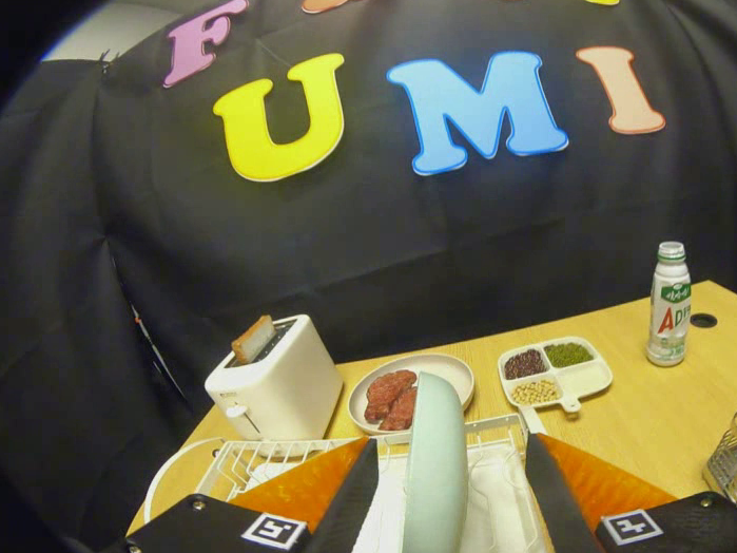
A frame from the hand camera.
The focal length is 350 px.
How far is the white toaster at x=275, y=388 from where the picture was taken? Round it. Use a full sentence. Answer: Seen from the camera, the white toaster at x=275, y=388 lies at a depth of 42 centimetres.
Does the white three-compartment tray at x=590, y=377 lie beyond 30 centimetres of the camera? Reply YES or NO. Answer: YES
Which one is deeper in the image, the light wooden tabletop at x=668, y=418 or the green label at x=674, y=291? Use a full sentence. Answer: For the green label at x=674, y=291 versus the light wooden tabletop at x=668, y=418, the deeper object is the green label.
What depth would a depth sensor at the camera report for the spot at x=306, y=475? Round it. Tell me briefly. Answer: The spot at x=306, y=475 is at a depth of 11 centimetres.
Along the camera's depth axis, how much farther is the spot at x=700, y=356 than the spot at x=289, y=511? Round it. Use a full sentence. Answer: Taking the spot at x=289, y=511 as the reference, the spot at x=700, y=356 is farther away by 25 centimetres.
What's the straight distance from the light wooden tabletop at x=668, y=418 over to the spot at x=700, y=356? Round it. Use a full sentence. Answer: The straight-line distance between the light wooden tabletop at x=668, y=418 and the spot at x=700, y=356 is 17 centimetres.
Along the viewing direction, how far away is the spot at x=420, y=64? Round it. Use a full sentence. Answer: The distance from the camera to the spot at x=420, y=64 is 64 centimetres.
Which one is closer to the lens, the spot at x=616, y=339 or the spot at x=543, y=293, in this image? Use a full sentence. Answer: From the camera's viewpoint, the closer of the spot at x=616, y=339 and the spot at x=543, y=293 is the spot at x=616, y=339.
